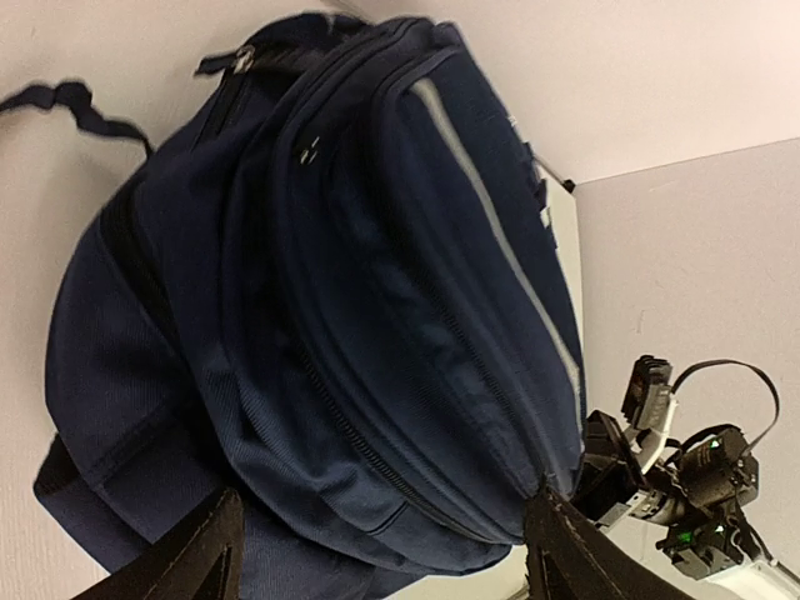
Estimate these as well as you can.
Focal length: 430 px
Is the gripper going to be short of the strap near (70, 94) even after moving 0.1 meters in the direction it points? yep
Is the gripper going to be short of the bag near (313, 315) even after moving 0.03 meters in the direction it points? yep
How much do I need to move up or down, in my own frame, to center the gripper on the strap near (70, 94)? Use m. 0.117 meters up
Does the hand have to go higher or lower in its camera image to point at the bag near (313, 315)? up
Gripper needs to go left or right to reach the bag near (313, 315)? left
